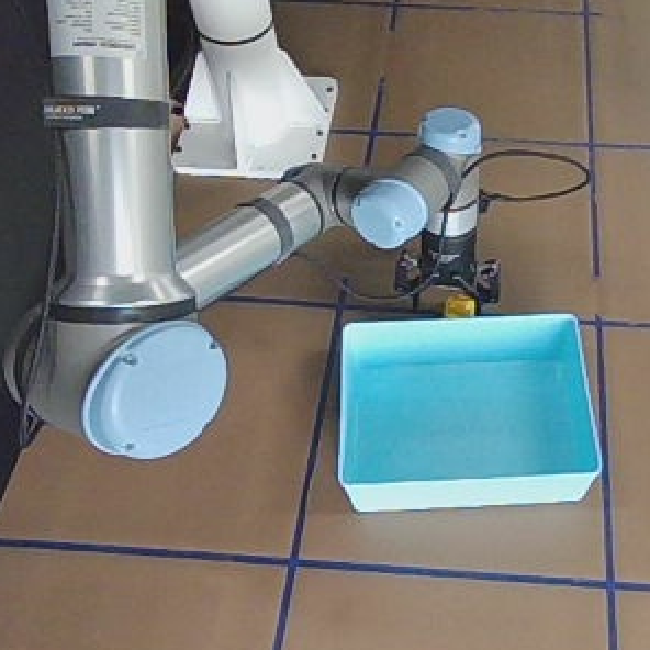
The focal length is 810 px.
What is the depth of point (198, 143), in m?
1.440
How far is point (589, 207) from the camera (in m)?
1.381
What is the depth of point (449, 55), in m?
1.623
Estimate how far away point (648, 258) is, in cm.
131.3
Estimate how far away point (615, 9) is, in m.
1.705
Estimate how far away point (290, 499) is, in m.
1.073
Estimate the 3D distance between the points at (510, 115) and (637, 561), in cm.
85.8
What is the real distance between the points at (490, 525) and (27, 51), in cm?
96.3
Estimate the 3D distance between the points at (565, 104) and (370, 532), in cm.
90.7
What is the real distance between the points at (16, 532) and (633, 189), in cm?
107.3
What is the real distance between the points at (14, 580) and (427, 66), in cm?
113.7
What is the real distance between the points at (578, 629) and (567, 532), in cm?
12.1
